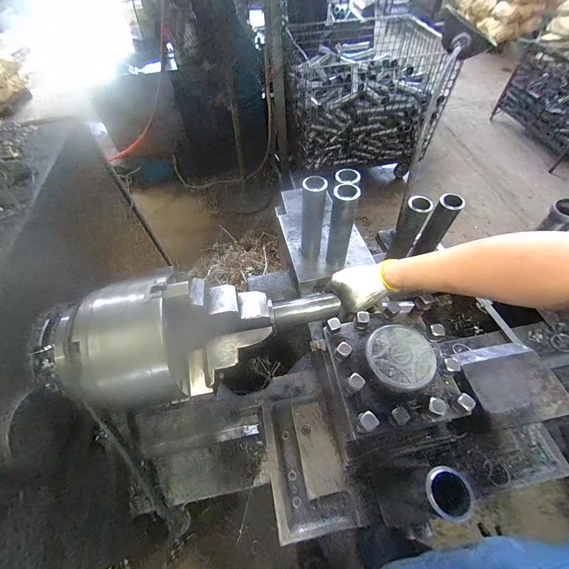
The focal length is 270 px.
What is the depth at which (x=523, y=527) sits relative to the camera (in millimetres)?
1024

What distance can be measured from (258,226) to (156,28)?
134.5 cm

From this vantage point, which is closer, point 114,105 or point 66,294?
point 66,294

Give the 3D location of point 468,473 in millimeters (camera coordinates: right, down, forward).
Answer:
(298, 306, 439)

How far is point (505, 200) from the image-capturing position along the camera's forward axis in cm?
194.6

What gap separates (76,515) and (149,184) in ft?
7.54

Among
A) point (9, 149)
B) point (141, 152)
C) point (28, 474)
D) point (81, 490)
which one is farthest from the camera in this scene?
point (141, 152)

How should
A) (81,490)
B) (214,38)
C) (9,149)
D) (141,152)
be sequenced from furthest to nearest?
(141,152)
(214,38)
(9,149)
(81,490)

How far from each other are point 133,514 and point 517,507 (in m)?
1.39

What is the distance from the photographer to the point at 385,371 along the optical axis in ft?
1.07

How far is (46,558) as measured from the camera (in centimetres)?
34.5

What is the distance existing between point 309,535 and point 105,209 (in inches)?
29.57

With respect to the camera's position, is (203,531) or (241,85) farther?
(241,85)

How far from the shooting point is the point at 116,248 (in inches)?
25.92

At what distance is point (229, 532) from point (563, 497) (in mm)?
1304

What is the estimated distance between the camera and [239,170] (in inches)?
83.68

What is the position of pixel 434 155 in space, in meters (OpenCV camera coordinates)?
(1.083, -0.930, 1.963)

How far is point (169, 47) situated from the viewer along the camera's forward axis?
1.71m

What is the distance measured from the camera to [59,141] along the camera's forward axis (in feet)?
1.75

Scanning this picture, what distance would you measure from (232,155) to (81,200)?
1856 millimetres

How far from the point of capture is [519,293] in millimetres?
289

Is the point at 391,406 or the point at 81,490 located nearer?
the point at 391,406

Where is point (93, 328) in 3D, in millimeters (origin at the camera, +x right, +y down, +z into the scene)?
(-256, 59, 363)
